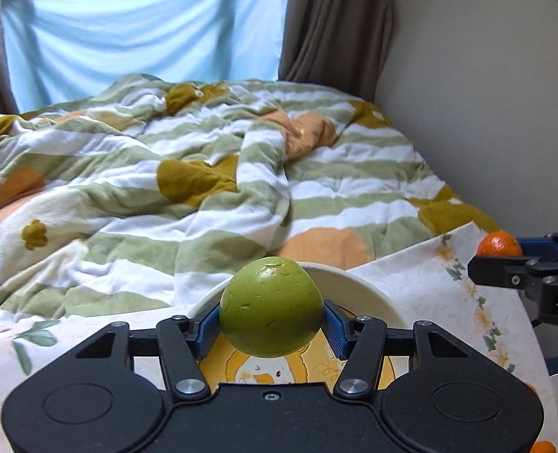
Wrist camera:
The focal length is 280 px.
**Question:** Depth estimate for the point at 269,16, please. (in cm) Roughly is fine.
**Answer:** 99 cm

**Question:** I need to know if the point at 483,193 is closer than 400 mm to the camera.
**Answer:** nope

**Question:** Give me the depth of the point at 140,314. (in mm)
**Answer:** 222 mm

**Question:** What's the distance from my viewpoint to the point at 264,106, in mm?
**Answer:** 775 mm

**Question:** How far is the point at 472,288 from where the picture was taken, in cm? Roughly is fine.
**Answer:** 27 cm

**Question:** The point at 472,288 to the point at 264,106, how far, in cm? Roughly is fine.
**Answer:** 72 cm

